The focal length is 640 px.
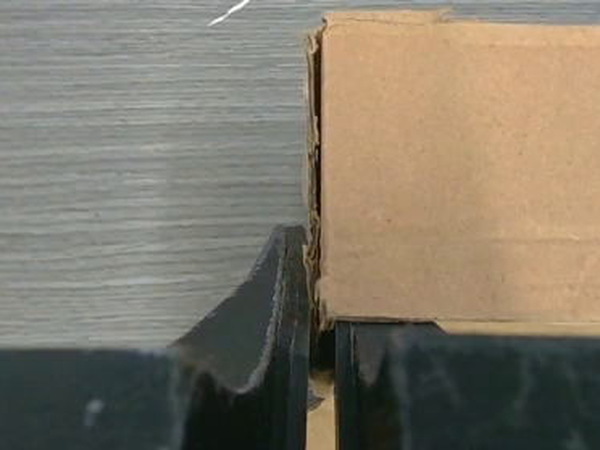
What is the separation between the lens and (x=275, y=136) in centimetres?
24.0

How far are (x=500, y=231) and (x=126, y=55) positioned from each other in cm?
19.7

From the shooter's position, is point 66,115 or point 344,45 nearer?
point 344,45

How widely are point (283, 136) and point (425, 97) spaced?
139 millimetres

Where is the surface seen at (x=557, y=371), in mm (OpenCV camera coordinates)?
(14, 8, 34)

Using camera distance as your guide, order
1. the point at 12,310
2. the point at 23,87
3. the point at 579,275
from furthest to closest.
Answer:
the point at 23,87
the point at 12,310
the point at 579,275

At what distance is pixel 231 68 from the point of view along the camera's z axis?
0.248 m

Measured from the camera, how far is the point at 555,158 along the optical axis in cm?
9.8

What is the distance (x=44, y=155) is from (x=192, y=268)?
0.072m

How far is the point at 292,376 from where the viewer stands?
0.079 metres

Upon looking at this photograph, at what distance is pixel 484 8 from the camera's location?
25.0cm

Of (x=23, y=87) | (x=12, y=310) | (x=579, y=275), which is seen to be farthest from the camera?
(x=23, y=87)

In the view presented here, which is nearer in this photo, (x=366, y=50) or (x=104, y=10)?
(x=366, y=50)

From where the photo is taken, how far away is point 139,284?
22.9 cm

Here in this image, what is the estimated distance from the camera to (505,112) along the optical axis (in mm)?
102

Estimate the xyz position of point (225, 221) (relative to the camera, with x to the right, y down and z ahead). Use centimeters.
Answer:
(-2.7, -0.2, 23.3)

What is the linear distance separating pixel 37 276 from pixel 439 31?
17.7cm

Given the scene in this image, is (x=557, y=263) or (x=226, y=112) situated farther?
(x=226, y=112)

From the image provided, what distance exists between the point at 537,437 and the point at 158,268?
0.681 ft

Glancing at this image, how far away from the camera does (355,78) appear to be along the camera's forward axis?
10.7cm

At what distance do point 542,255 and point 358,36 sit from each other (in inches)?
1.94

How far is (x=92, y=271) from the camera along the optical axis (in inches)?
9.09

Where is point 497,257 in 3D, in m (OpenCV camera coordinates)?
(0.029, 0.005, 0.093)
